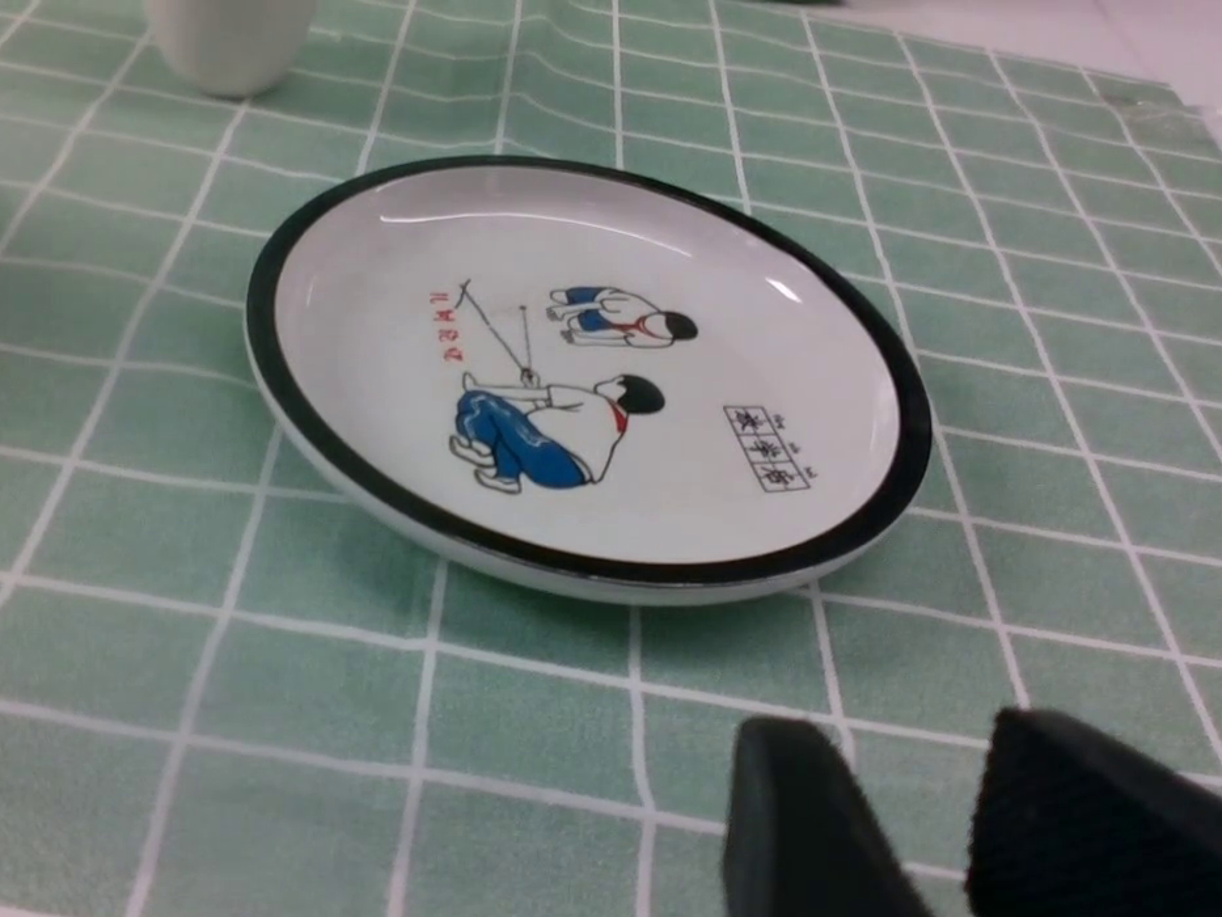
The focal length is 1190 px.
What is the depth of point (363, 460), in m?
0.282
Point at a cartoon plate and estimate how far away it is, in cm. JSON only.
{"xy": [587, 375], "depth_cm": 34.8}
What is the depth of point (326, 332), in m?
0.337
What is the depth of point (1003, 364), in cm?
39.4
